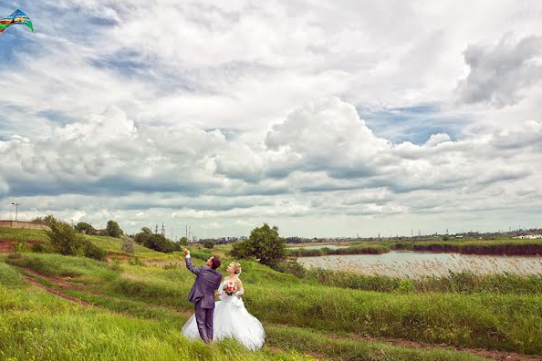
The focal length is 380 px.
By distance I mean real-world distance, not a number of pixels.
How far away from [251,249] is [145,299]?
17469 millimetres

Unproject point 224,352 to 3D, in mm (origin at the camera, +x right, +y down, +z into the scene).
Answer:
(-828, 3205, 6929)

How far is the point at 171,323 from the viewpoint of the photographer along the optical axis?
11429 mm

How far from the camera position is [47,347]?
6057mm

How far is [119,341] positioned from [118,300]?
11.8 m

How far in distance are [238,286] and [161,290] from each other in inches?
379

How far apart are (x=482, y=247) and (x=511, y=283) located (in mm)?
49480

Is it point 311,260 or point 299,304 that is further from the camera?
point 311,260

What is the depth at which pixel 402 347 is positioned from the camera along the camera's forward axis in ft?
30.3

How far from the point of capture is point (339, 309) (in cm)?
1267

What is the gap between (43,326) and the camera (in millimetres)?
7896

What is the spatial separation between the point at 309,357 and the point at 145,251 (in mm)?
62387

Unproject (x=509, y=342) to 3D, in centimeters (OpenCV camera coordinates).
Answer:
(616, 420, 915)

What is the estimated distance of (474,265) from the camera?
18538mm

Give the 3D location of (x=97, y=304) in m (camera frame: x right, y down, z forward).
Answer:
(-7.63, 5.57, 17.15)

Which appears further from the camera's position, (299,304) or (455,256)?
(455,256)

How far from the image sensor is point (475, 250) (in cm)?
5931

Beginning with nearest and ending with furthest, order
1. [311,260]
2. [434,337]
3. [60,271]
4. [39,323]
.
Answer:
[39,323] < [434,337] < [60,271] < [311,260]

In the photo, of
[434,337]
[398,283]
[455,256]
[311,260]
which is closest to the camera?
[434,337]

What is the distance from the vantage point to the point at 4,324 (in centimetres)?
756

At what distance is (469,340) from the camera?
9.60 metres

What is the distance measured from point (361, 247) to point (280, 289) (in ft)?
207

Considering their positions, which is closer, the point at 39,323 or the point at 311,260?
the point at 39,323
